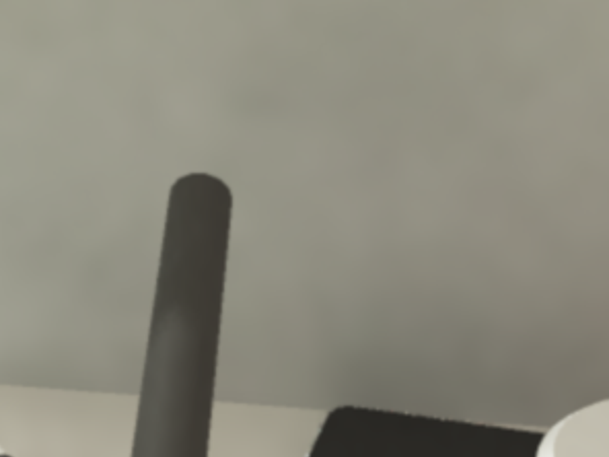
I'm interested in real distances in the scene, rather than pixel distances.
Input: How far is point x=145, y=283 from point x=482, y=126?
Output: 15.0 cm
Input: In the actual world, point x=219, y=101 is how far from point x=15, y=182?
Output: 8.8 cm
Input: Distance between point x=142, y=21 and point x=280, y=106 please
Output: 5.6 cm
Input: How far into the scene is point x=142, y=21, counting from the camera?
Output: 57.1 cm
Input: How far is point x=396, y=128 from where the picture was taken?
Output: 57.3 cm
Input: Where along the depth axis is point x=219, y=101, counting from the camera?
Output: 58.1 cm
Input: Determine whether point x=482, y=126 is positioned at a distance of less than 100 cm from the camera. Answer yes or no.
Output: yes
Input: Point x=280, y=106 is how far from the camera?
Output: 57.7 cm
